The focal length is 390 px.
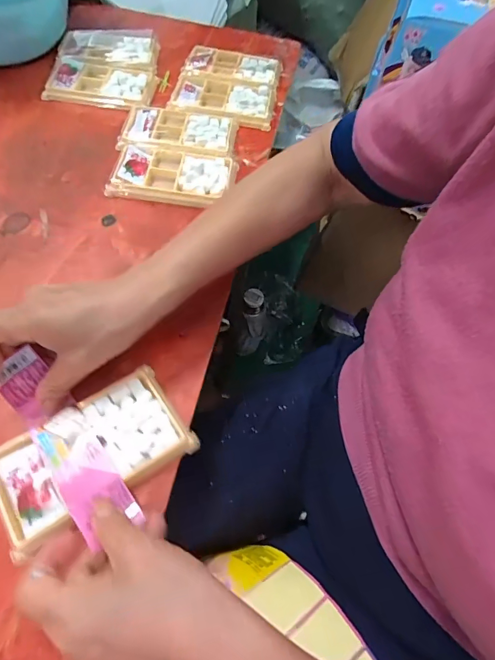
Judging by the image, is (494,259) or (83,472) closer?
(494,259)

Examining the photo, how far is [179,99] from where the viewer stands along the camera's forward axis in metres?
0.495

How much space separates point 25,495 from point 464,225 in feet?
1.068

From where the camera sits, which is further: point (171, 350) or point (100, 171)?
point (100, 171)

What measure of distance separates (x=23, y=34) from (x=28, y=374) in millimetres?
464

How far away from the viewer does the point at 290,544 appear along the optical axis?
348 millimetres

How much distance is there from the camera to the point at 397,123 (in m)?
0.269

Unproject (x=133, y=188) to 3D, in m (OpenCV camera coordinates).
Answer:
(-0.123, -0.151, 0.412)

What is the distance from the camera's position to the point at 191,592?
19.5cm

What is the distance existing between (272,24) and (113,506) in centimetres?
127.0

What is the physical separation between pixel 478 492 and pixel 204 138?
44.1cm

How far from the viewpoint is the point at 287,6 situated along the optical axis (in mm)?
1045

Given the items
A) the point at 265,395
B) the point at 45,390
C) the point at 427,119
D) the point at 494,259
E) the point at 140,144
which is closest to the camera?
the point at 494,259

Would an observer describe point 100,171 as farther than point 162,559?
Yes

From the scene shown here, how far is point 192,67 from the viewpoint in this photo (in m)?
0.540

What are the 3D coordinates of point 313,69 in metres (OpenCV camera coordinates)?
(0.193, -0.784, 1.195)

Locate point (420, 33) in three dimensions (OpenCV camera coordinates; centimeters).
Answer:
(20.6, -35.7, 48.4)

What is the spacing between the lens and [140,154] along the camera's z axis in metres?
0.444

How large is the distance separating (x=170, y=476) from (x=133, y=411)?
0.057 meters

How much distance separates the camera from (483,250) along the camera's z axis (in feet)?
0.740

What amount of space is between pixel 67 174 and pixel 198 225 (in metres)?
0.208

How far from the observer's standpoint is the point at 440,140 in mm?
248

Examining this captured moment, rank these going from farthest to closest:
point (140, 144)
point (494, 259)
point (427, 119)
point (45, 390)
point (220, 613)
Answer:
point (140, 144)
point (45, 390)
point (427, 119)
point (494, 259)
point (220, 613)
